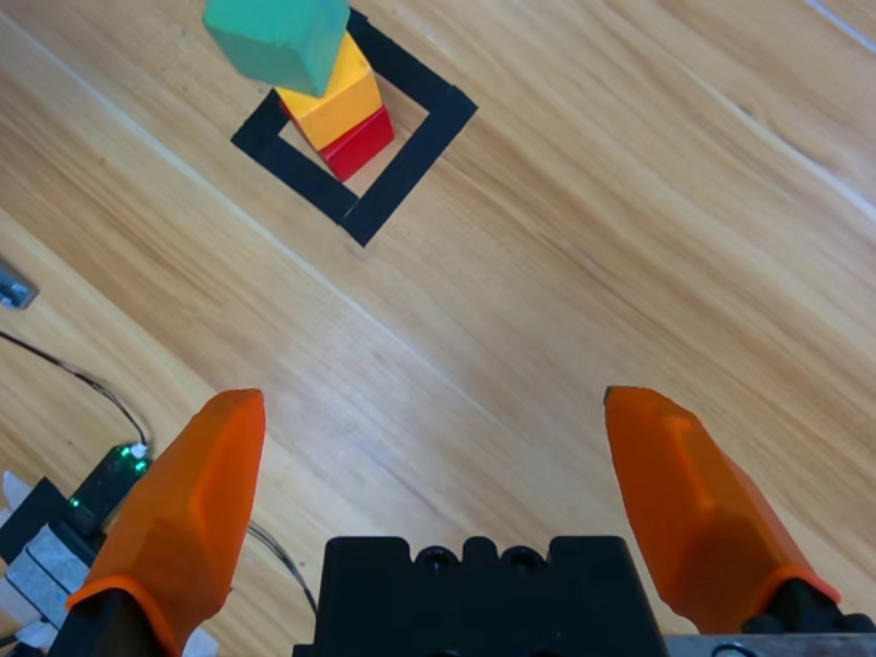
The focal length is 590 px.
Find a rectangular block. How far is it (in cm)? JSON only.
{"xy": [346, 154], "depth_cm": 31.4}
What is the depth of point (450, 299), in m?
0.336
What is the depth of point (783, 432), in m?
0.323
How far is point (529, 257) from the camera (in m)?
0.332
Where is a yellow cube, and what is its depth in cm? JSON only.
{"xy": [323, 120], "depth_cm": 27.1}
